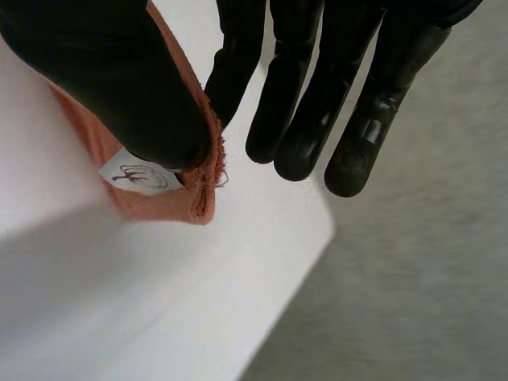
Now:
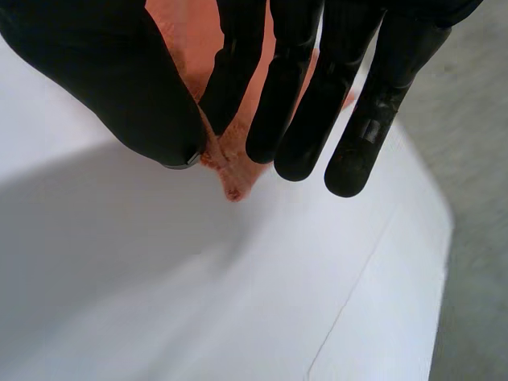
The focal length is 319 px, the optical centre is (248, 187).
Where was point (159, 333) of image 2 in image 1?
[99, 253]
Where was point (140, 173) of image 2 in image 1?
[99, 170]
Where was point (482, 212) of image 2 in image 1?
[355, 225]
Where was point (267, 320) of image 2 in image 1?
[164, 260]
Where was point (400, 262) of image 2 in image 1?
[273, 249]
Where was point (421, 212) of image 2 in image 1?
[304, 219]
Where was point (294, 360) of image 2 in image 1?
[177, 285]
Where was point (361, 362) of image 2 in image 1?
[224, 298]
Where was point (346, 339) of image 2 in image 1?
[216, 283]
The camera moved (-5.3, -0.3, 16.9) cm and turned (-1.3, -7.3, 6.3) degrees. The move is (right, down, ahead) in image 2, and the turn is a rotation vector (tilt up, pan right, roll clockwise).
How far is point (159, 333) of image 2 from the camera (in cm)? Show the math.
Match in image 1: (99, 253)
Lens distortion: small
Without the rotation = (99, 253) rotated by (1.3, 7.3, -6.3) degrees = (154, 255)
Shift in y = 255 - 333 = -78 px
Pixels from centre = 255 - 187 = 68 px
Depth = (focal length * move down - pixels from centre * move ahead) / shift = (319 * (-0.3) - 68 * 16.9) / (-78) = (-95.7 - 1149.2) / (-78) = -1244.9 / (-78) = 16.0 cm
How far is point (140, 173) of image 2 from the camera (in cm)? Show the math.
Match in image 1: (99, 170)
Lens distortion: small
Without the rotation = (99, 170) rotated by (1.3, 7.3, -6.3) degrees = (145, 177)
Shift in x = 145 - 140 = 5 px, too small to triangulate
Depth by eye ≈ 18.8 cm
